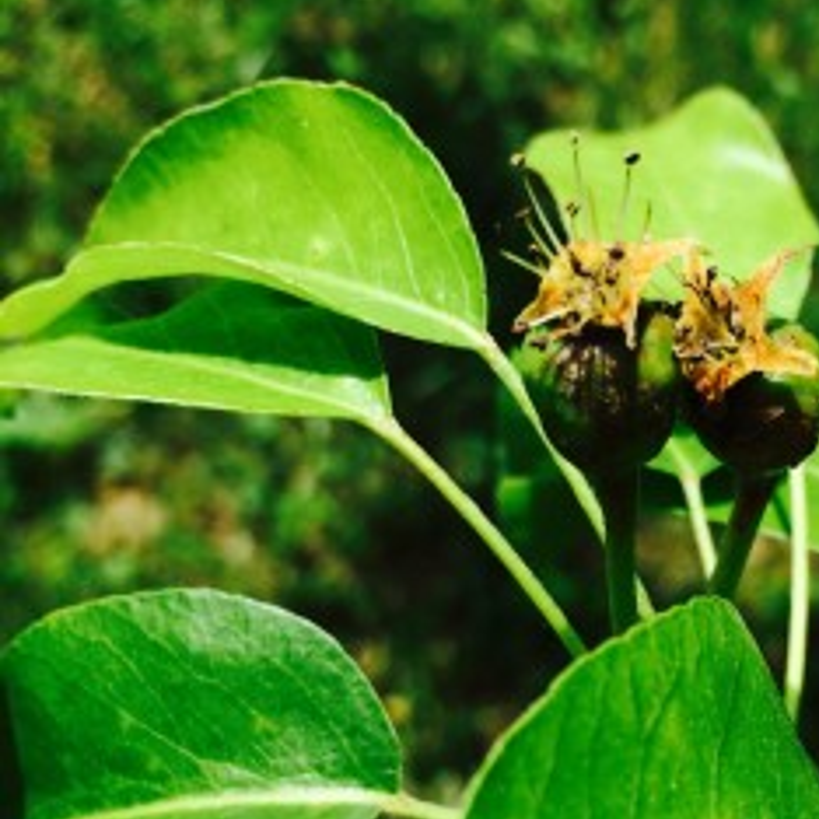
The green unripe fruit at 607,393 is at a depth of 22.9cm.
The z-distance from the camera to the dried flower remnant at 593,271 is 23.1cm.
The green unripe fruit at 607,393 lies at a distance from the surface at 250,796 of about 5.0cm.
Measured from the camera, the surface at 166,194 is 26.7cm away.
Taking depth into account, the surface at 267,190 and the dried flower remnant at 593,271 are 4.5cm apart.
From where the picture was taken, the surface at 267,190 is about 26.4cm away.
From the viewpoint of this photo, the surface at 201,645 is 25.2cm away.
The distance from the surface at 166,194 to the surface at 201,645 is 4.2cm.
